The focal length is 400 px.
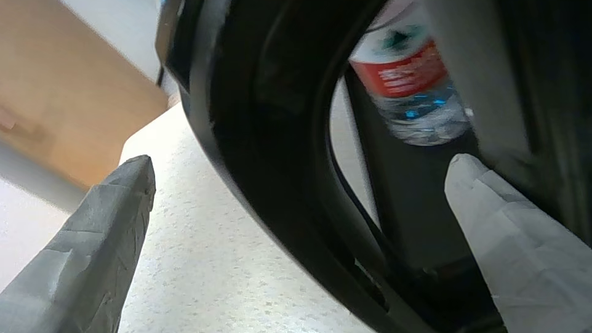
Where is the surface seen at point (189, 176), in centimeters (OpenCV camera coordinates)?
(-14.9, 1.5, 54.6)

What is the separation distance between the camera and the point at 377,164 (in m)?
0.363

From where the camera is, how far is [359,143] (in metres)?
0.388

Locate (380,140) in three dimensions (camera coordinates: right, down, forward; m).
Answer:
(0.076, -0.023, 0.377)

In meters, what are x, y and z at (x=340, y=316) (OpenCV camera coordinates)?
(0.034, 0.118, 0.310)

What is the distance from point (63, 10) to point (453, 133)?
2.299 m

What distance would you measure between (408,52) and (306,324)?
0.219m

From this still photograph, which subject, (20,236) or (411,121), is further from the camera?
(20,236)

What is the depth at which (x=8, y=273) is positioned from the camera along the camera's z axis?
1.160m

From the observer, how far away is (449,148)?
329 mm

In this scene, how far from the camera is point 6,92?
1.516 metres

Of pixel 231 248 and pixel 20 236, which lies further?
pixel 20 236

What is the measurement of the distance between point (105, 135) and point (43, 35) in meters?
0.541

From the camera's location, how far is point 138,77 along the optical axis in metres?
2.330

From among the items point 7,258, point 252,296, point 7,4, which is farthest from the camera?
point 7,4

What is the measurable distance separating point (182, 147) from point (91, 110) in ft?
5.065

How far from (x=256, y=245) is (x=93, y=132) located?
173.2cm

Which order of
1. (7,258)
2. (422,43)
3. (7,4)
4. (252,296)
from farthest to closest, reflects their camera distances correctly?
(7,4) > (7,258) > (252,296) > (422,43)

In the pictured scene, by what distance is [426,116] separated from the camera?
0.294m

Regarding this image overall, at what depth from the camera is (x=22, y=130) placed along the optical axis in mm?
1504

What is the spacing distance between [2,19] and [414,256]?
2046mm

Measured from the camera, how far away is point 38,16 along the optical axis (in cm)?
184.4
